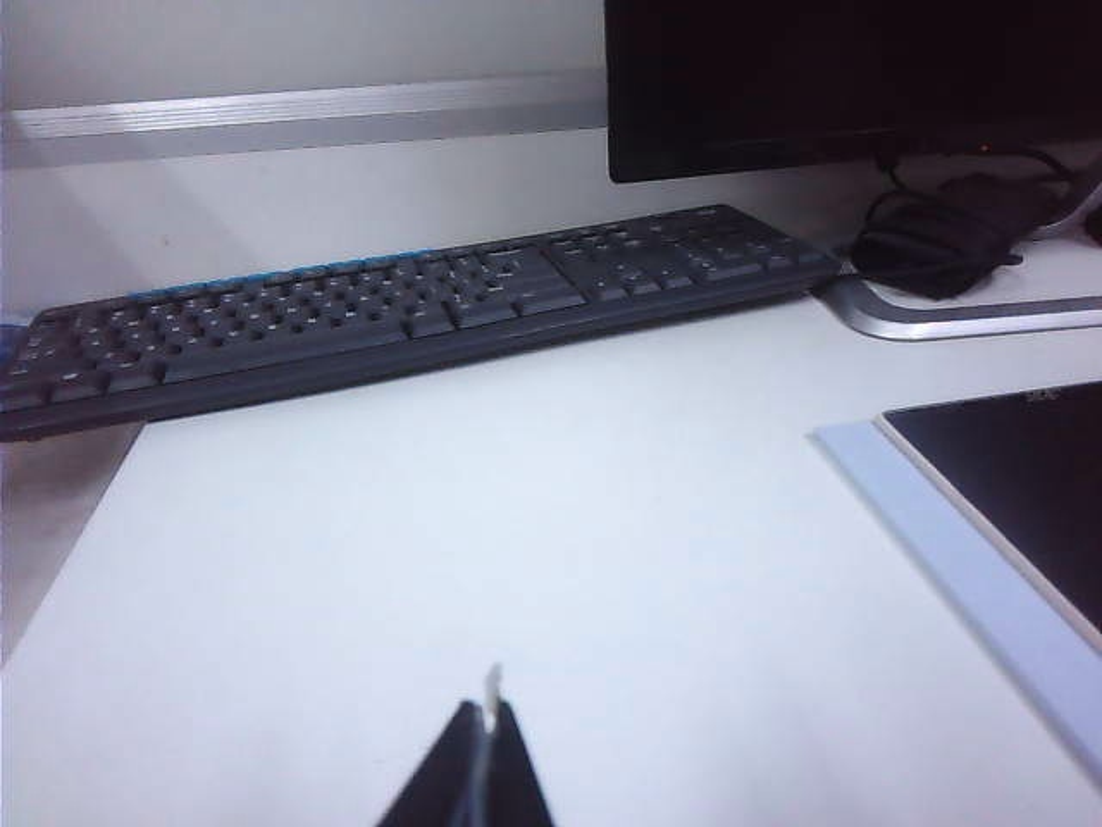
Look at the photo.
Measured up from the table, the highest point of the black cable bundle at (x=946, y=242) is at 4 cm.
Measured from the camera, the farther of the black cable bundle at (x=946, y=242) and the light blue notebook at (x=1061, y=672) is the black cable bundle.
